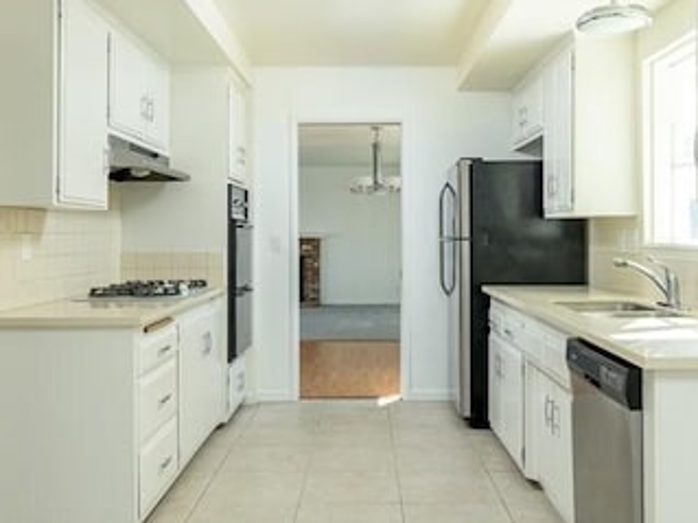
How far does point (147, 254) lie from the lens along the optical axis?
4672 mm

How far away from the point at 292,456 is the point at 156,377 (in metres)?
1.10

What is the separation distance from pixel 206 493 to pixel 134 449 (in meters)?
0.65

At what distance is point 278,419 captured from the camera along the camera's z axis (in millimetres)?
4760

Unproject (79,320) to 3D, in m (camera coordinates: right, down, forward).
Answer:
(-1.05, 0.23, 2.85)

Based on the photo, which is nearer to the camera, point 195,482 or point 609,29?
point 609,29

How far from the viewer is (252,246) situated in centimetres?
517

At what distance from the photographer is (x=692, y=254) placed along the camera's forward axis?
3077 mm

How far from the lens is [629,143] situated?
12.2 ft

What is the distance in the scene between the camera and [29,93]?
9.61 ft

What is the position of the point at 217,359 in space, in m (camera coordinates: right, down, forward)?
(-0.78, 0.59, 4.34)

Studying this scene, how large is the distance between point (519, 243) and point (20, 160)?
2.84 meters

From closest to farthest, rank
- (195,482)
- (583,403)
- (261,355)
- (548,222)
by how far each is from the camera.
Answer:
(583,403), (195,482), (548,222), (261,355)

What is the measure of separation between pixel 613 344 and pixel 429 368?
325cm

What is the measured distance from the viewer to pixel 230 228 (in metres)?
4.58

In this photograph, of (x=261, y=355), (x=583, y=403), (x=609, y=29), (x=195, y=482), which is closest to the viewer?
(x=583, y=403)

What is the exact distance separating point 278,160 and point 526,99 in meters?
1.83

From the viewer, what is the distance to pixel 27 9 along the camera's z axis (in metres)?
2.92

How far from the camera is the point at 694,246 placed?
3.09 m

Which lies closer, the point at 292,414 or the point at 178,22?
the point at 178,22

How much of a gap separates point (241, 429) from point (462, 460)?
1442 mm

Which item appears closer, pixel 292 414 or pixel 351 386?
pixel 292 414

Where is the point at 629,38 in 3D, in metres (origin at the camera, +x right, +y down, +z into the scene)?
(1.51, -1.20, 3.71)
